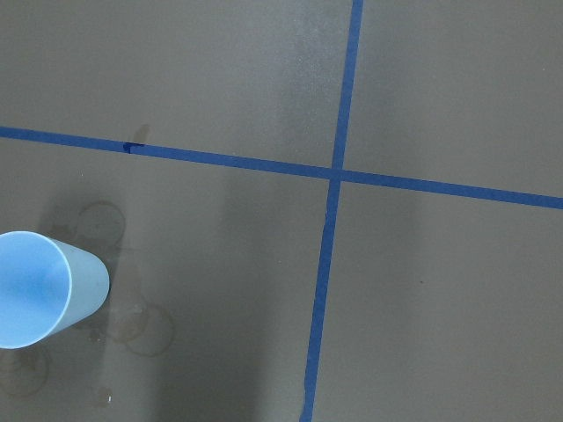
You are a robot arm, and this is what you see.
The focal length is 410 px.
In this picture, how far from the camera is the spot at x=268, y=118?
Roughly 0.365 meters.
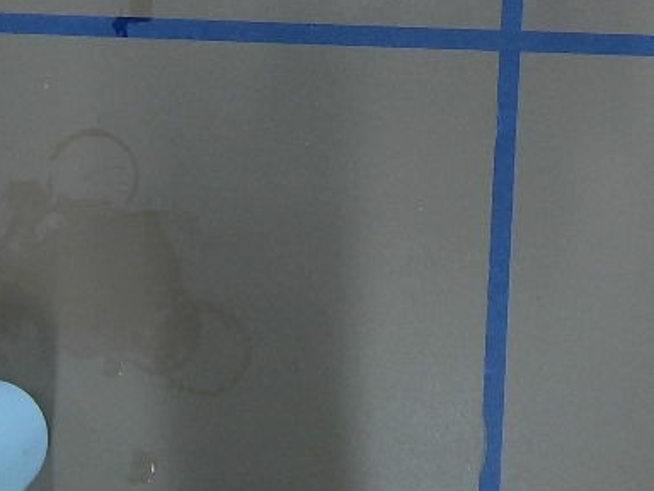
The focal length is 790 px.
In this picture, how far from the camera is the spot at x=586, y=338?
Roughly 0.368 meters.
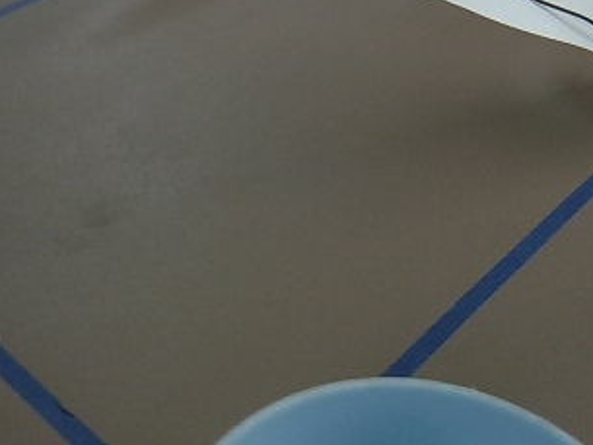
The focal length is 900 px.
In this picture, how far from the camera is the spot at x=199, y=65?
Roughly 0.578 meters.
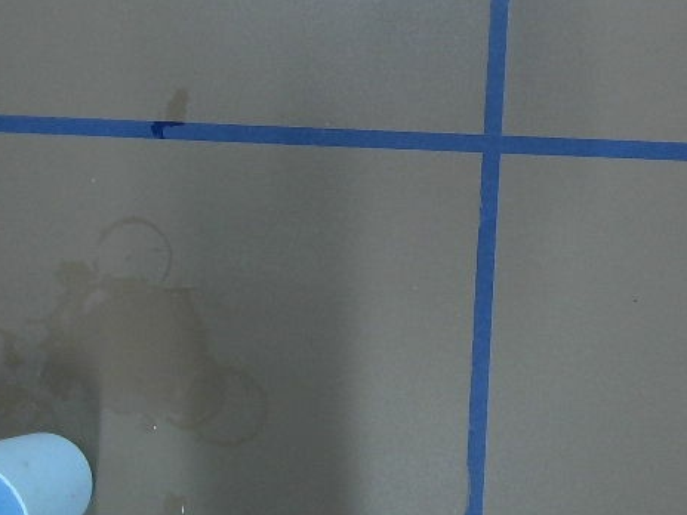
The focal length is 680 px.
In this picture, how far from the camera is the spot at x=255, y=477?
Roughly 0.388 meters.
